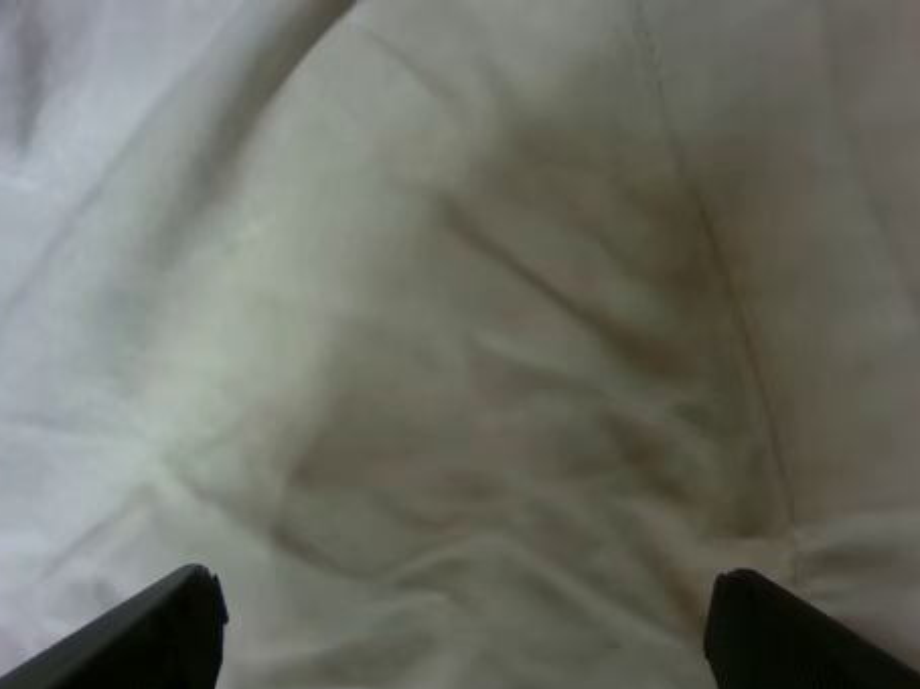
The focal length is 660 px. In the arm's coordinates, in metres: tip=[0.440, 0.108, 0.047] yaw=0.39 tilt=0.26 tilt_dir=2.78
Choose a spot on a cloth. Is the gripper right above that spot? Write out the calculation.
Cloth: at (588, 412)
Spot straight below the gripper: (505, 477)
Gap right in the picture ≈ 0.016 m
Gap up in the picture ≈ 0.013 m
Picture right, in the arm's axes = (cos(yaw), sin(yaw)) = (cos(0.39), sin(0.39)) = (0.925, 0.380)
Picture up, in the arm's axes = (-sin(yaw), cos(yaw)) = (-0.380, 0.925)
Move = gap right × picture right + gap up × picture up = 0.016 × (0.925, 0.380) + 0.013 × (-0.380, 0.925) = (0.010, 0.018) m
Target = tip + move = (0.440, 0.108) + (0.010, 0.018) = (0.450, 0.126) m
Length of the move = √(0.010² + 0.018²) = 0.021 m
Lined up (within 0.02 m)? 0.021 ≥ 0.02, so no
